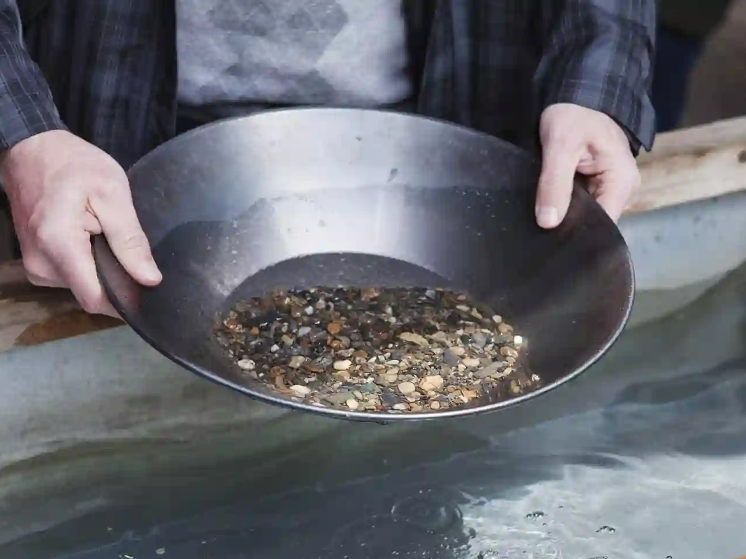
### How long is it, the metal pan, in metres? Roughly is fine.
Around 0.36 meters, longest side.

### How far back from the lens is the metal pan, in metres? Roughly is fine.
It's roughly 1.14 meters from the lens.

